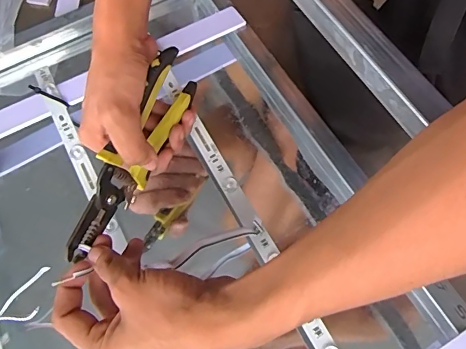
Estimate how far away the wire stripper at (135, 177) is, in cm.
32.9
